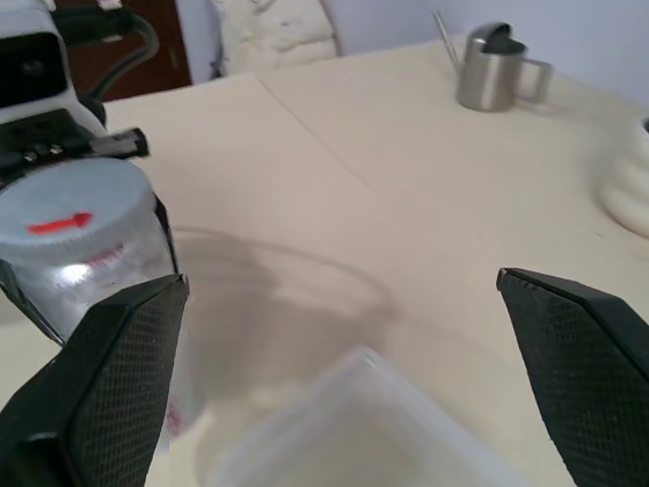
(1) Of the spot at (322, 452) and the spot at (279, 257), which is a longer way from the camera? Tell me briefly.
Solution: The spot at (279, 257), it's more distant.
(2) Say the depth of the spot at (298, 103). Tell me briefly.
Solution: I'd say 61.0 centimetres.
(3) The spot at (637, 349) is how far from the camera? Tell me briefly.
Solution: Close to 6.6 centimetres.
